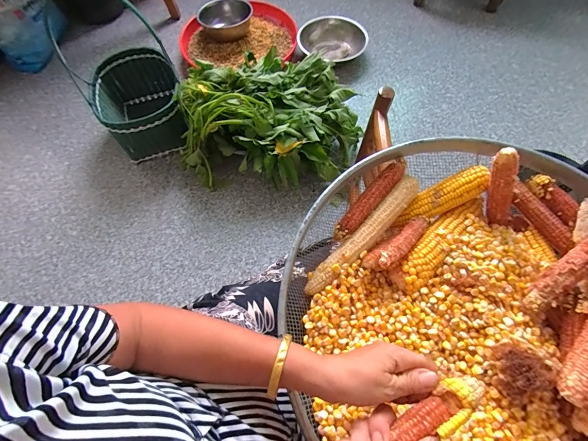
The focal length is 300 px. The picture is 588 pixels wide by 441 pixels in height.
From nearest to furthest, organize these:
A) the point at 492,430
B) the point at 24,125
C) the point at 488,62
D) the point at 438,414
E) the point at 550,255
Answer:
1. the point at 438,414
2. the point at 492,430
3. the point at 550,255
4. the point at 24,125
5. the point at 488,62

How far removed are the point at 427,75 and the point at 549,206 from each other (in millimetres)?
872

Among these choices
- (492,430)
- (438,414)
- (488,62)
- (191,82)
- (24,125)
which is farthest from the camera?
(488,62)

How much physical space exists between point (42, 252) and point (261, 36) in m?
1.065

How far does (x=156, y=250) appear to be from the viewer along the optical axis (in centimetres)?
85.1

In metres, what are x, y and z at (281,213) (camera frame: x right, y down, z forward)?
(-0.039, -0.021, 0.899)

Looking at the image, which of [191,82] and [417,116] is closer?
[191,82]

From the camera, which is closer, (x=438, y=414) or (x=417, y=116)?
(x=438, y=414)

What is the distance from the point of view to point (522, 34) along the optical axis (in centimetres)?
118.8

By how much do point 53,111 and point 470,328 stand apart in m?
1.352

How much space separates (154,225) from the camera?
882 millimetres

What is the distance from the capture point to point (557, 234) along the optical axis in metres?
0.420

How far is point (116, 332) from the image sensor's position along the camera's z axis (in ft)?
0.891

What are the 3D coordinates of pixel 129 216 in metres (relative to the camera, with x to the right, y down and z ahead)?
(-0.495, -0.013, 0.894)

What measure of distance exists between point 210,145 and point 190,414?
2.470 feet

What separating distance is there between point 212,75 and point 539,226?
0.809m

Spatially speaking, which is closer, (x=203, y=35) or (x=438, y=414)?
(x=438, y=414)

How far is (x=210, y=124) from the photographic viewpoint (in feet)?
2.593

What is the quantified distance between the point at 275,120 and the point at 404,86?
0.576 meters

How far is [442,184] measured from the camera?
448 millimetres

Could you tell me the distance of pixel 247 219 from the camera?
0.897 metres

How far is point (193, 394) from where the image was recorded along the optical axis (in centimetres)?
29.7

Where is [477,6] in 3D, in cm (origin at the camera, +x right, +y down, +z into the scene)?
(77.6, -90.3, 125.3)
